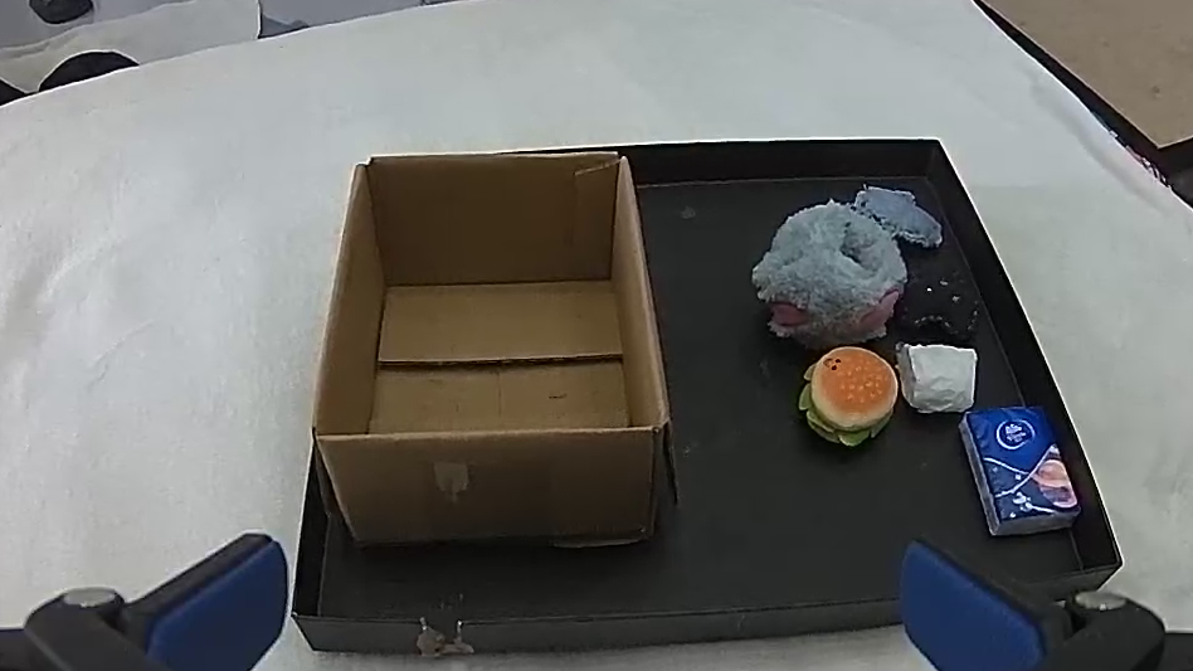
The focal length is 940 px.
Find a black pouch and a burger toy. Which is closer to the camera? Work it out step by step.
Black pouch: at (943, 309), depth ≈ 53.6 cm
Burger toy: at (851, 397), depth ≈ 47.1 cm
Comparison: 47.1 < 53.6
Closer: burger toy
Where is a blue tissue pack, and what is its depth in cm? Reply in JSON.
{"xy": [1021, 470], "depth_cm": 44.8}
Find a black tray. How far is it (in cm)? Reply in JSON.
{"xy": [735, 564], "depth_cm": 43.8}
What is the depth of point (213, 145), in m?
0.70
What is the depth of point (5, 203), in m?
0.66
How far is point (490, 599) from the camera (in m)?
0.42
